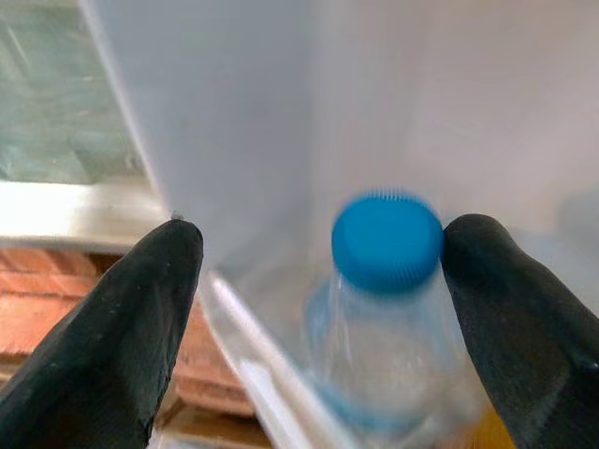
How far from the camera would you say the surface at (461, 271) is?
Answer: About 0.090 m
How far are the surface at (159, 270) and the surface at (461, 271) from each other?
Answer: About 0.068 m
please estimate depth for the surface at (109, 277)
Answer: About 0.071 m
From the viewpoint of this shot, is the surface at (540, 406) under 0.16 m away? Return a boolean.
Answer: True
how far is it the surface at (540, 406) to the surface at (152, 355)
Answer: About 0.070 m
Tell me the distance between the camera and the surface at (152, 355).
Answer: About 0.071 m
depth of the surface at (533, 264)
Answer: About 0.074 m
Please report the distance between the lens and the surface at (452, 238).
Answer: About 0.094 m
